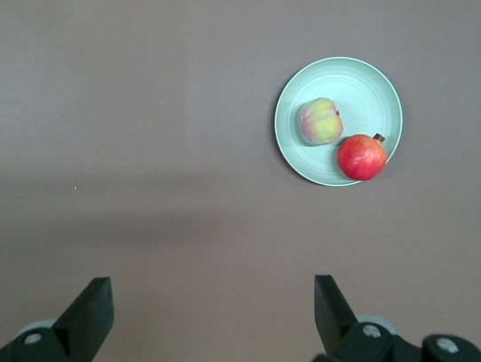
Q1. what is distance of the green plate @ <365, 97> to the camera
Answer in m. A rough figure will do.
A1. Estimated at 0.62 m.

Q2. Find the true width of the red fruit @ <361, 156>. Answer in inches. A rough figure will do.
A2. 3 in

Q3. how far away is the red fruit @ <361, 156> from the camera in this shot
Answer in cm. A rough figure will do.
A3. Looks like 56 cm.

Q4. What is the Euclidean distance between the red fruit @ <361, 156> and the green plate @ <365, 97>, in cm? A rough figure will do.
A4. They're about 12 cm apart.

